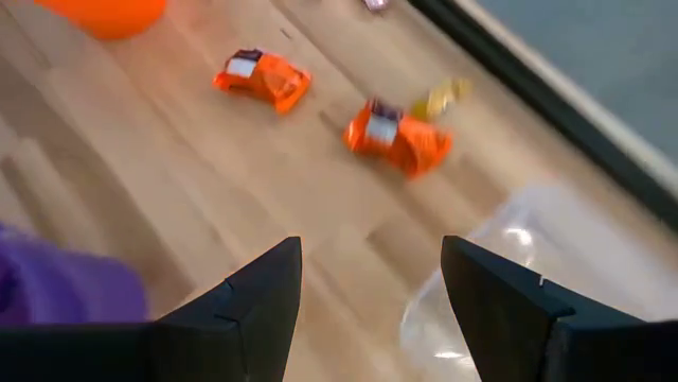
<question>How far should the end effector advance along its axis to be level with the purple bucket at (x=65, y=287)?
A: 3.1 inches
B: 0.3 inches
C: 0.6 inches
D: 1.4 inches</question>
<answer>A</answer>
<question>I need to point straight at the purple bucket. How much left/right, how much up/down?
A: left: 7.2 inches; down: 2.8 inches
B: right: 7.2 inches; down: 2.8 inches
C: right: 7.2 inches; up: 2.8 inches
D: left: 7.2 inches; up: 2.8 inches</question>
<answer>A</answer>
